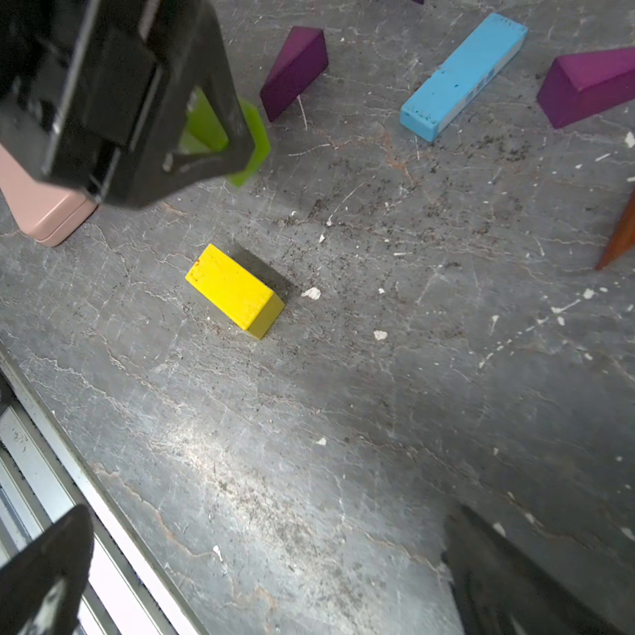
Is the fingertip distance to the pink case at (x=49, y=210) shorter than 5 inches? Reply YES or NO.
NO.
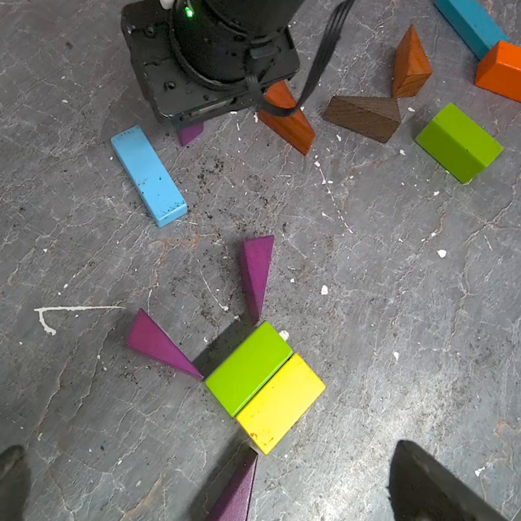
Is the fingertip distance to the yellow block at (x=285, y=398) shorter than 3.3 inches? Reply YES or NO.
NO.
